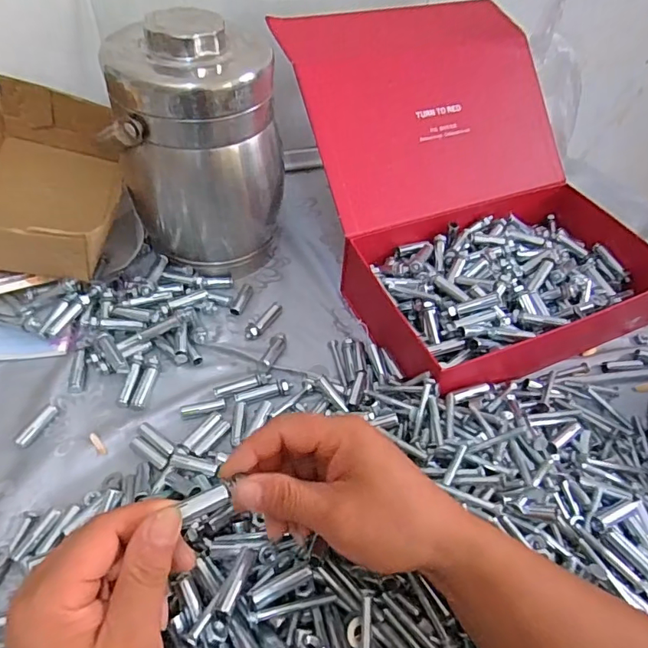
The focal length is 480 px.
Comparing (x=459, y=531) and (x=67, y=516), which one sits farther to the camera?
(x=67, y=516)

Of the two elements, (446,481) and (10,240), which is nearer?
(446,481)

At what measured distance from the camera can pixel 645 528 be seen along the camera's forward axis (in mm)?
357

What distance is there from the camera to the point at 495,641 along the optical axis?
10.28 inches

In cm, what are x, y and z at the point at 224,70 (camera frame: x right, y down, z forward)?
(-8.7, -22.3, 43.0)

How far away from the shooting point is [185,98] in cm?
42.5

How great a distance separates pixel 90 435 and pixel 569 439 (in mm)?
411

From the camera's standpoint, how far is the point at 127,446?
0.416m

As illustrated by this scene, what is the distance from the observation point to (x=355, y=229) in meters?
0.495

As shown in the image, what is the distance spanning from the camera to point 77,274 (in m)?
0.489

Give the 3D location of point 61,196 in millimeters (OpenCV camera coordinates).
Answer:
(-295, -143, 555)

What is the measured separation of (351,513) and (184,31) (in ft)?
1.290

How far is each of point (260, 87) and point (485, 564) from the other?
41.7 cm

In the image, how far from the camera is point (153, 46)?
411 millimetres

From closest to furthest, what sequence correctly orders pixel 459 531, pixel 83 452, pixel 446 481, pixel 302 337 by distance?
pixel 459 531, pixel 446 481, pixel 83 452, pixel 302 337

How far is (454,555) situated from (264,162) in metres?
0.395

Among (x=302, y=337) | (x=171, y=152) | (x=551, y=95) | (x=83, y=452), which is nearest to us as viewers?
(x=83, y=452)

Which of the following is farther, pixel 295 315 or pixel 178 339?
pixel 295 315

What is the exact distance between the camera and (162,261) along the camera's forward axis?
518 mm

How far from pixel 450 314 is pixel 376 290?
0.074 m

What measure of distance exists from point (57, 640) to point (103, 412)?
240 millimetres

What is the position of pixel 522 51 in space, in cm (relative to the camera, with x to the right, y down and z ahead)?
(23.3, -31.9, 56.7)

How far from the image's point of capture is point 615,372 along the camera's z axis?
485 millimetres
